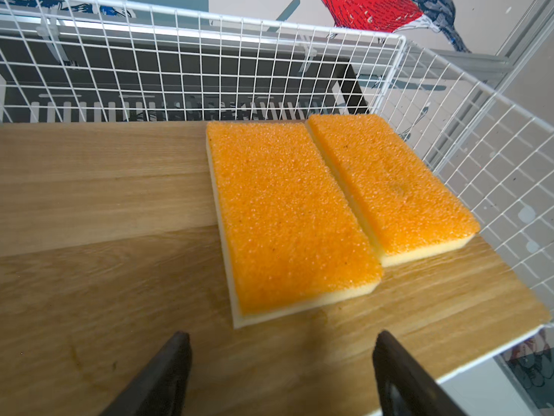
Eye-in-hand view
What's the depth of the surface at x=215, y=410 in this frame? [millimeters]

approx. 94 millimeters

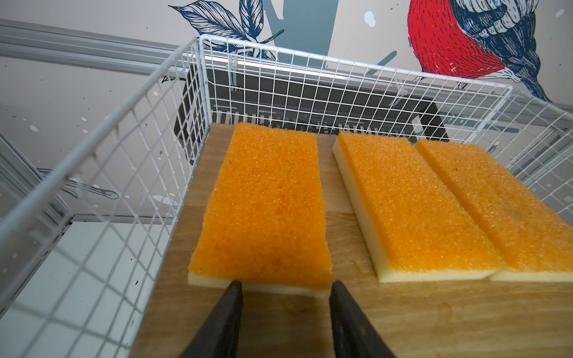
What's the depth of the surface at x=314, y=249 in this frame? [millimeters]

approx. 101 millimeters

